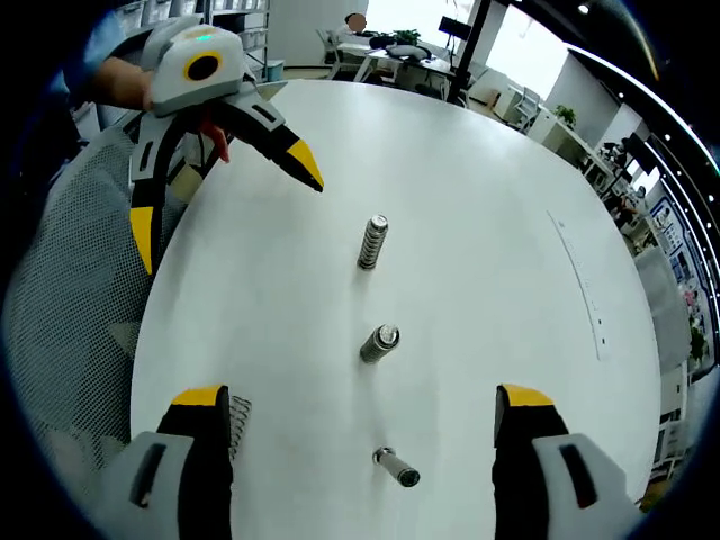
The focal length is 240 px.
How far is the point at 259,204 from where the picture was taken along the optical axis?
0.232m

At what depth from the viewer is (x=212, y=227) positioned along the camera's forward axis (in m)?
0.209

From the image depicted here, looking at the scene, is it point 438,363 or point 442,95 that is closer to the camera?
point 438,363

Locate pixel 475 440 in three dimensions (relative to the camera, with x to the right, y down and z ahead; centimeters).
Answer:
(9.5, 13.7, 15.2)

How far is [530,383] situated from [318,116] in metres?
0.505

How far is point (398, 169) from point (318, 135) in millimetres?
139

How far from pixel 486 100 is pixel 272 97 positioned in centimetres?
464.0

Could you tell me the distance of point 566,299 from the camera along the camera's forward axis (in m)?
0.246

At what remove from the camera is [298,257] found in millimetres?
209

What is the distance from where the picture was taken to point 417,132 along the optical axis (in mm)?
377

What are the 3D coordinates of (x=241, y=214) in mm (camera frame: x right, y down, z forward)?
(-130, -69, 222)

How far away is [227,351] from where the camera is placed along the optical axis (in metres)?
0.158

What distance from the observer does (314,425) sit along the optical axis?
14.5 cm

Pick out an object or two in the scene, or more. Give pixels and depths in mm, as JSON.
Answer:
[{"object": "loose spring", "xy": [239, 420], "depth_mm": 133}, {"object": "bare pin", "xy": [396, 466], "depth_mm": 102}]

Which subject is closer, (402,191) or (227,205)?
(227,205)

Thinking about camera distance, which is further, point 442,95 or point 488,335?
point 442,95

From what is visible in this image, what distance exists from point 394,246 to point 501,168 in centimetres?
34.1

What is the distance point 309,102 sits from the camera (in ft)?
1.269
